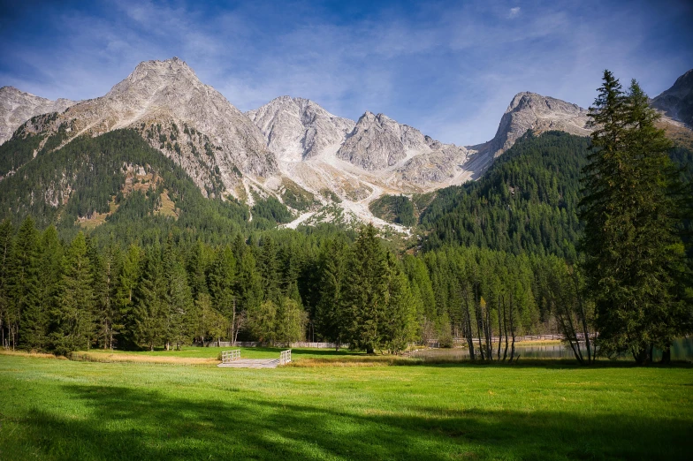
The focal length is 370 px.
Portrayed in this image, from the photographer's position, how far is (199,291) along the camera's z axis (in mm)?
76625

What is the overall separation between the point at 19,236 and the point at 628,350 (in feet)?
239

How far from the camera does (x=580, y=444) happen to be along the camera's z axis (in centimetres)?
899

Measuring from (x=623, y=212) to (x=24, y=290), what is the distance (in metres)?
69.4

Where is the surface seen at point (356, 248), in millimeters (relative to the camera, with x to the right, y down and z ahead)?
(1440, 2567, 53031)

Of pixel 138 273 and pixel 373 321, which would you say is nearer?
pixel 373 321

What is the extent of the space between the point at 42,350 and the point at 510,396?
55497 millimetres

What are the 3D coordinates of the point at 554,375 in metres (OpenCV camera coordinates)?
(12.16, 8.49, 21.86)

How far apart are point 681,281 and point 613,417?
19.8 meters

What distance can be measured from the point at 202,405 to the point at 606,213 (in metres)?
27.8

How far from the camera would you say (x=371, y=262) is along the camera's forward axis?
5216 cm

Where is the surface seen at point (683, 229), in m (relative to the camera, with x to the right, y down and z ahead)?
(24.44, -0.10, 27.12)

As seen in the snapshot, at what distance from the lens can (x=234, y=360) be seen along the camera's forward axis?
133ft

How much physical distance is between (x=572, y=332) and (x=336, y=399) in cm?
2867

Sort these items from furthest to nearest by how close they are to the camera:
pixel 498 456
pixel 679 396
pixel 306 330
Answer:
1. pixel 306 330
2. pixel 679 396
3. pixel 498 456

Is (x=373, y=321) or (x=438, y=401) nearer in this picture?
(x=438, y=401)

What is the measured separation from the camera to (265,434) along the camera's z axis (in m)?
9.62

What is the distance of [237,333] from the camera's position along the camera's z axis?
76.1 m

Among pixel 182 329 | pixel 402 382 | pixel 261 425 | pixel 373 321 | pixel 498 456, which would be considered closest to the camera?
pixel 498 456

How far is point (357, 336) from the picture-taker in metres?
49.0

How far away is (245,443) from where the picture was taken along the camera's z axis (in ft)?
28.8

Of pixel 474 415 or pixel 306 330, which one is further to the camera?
pixel 306 330

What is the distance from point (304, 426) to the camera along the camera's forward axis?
10.7m
